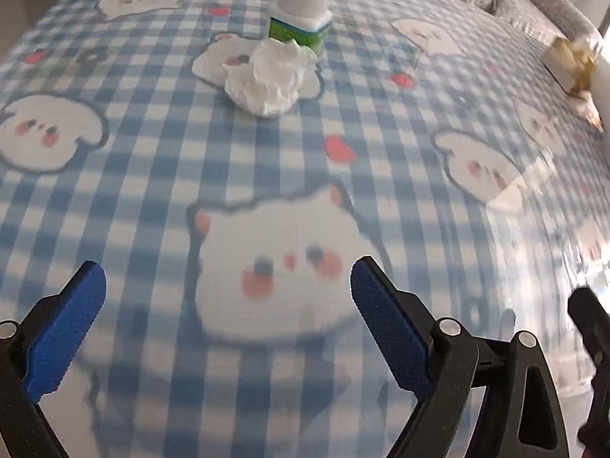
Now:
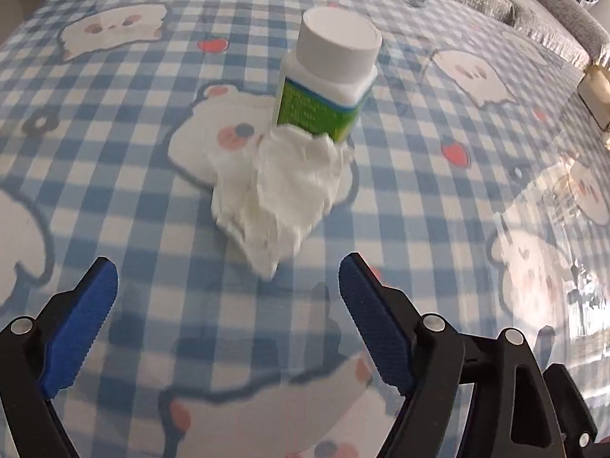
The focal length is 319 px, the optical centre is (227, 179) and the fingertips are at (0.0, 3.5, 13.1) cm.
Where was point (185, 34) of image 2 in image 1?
[198, 3]
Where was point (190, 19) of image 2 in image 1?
out of view
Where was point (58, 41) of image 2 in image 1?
[96, 9]
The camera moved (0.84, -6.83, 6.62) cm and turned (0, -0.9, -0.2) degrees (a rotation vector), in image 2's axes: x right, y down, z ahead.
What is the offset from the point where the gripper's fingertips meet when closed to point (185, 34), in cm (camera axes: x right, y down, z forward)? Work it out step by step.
In image 1: (198, 3)
Lens distortion: too large to triangulate
Depth ≈ 22.9 cm
Right of the camera ≈ -3.3 cm
Down from the camera ≈ -11.3 cm
From the fingertips = (right, down, depth) − fingertips = (-3.3, -11.3, 22.9) − (0.0, 3.5, 13.1) = (-3.3, -14.8, 9.8) cm
Would the fingertips close on that exact spot? no
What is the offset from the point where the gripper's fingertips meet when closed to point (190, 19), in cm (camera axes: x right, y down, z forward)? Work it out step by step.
In image 1: out of view, so can't triangulate
Depth ≈ 24.2 cm
Right of the camera ≈ -3.1 cm
Down from the camera ≈ -13.3 cm
From the fingertips = (right, down, depth) − fingertips = (-3.1, -13.3, 24.2) − (0.0, 3.5, 13.1) = (-3.1, -16.8, 11.1) cm
Would the fingertips close on that exact spot? no
